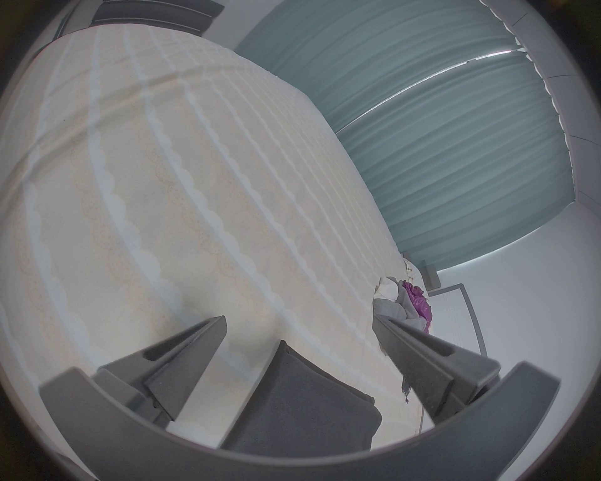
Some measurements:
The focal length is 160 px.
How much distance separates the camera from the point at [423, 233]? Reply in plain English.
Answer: The depth is 1.329m.
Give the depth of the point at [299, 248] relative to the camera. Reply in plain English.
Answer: Close to 0.245m.
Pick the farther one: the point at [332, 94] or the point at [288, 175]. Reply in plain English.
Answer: The point at [332, 94] is further away.
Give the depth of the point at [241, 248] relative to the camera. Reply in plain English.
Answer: Close to 0.172m.
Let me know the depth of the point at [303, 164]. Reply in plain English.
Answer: That's 0.372m.
